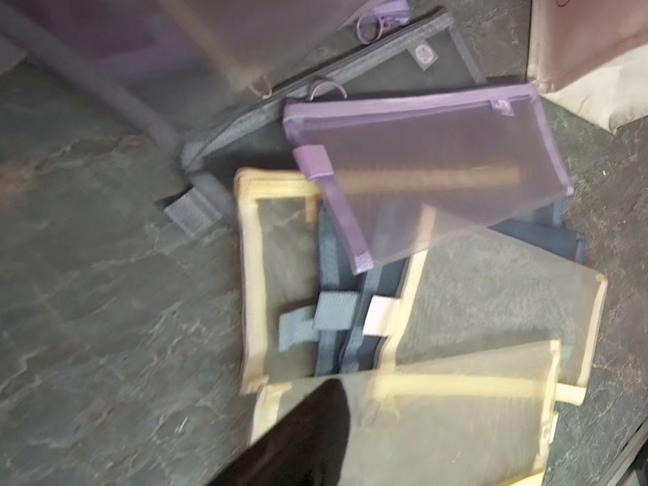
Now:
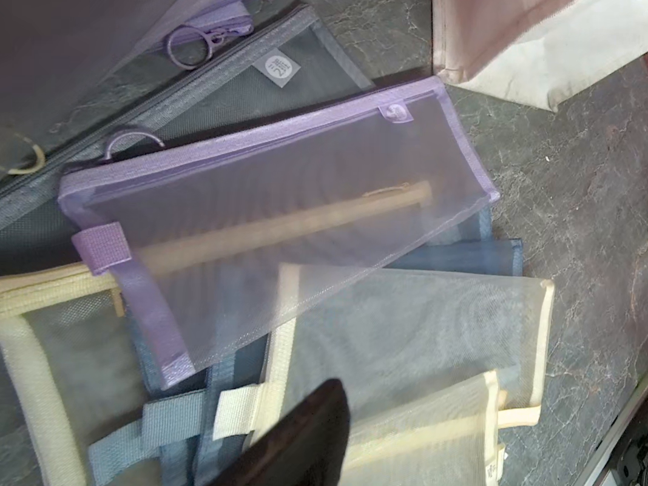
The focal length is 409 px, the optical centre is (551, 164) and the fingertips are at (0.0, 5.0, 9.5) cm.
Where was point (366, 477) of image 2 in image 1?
[452, 409]
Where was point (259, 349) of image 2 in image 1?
[398, 270]
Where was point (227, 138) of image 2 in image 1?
[388, 100]
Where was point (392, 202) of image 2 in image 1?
[493, 179]
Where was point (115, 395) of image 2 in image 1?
[296, 282]
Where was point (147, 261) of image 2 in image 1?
[339, 180]
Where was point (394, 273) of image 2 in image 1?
[493, 236]
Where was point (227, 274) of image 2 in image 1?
[386, 204]
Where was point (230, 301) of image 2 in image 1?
[387, 225]
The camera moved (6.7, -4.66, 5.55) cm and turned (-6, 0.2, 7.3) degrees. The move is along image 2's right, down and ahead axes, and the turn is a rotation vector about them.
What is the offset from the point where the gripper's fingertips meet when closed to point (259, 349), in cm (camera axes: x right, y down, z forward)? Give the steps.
Same point in image 1: (398, 270)
Lens distortion: small
Without the rotation = (398, 270) rotated by (6, -0.2, -7.3) degrees = (412, 244)
Shift in x = 412 - 259 = 153 px
Pixels from centre = 412 - 551 = -139 px
Depth = (focal length * move right - pixels from centre * move ahead) / shift = (409 * 6.7 - (-139) * 5.55) / 153 = (2740.3 - (-771.45)) / 153 = 3511.75 / 153 = 23.0 cm
Right of the camera: about -16.5 cm
Down from the camera: about 9.8 cm
From the fingertips = (right, down, depth) - fingertips = (-16.5, 9.8, 23.0) - (0.0, 5.0, 9.5) = (-16.5, 4.8, 13.5) cm
Is that point where the fingertips would close? no
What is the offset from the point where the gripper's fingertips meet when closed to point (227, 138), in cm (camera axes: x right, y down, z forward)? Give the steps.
Same point in image 1: (388, 100)
Lens distortion: small
Without the rotation = (388, 100) rotated by (6, -0.2, -7.3) degrees = (373, 77)
Shift in x = 373 - 227 = 146 px
Pixels from centre = 373 - 551 = -178 px
Depth = (focal length * move right - pixels from centre * move ahead) / shift = (409 * 6.7 - (-178) * 5.55) / 146 = (2740.3 - (-987.9)) / 146 = 3728.2 / 146 = 25.5 cm
Right of the camera: about -20.3 cm
Down from the camera: about -1.5 cm
From the fingertips = (right, down, depth) - fingertips = (-20.3, -1.5, 25.5) - (0.0, 5.0, 9.5) = (-20.3, -6.5, 16.0) cm
Is that point where the fingertips would close? no
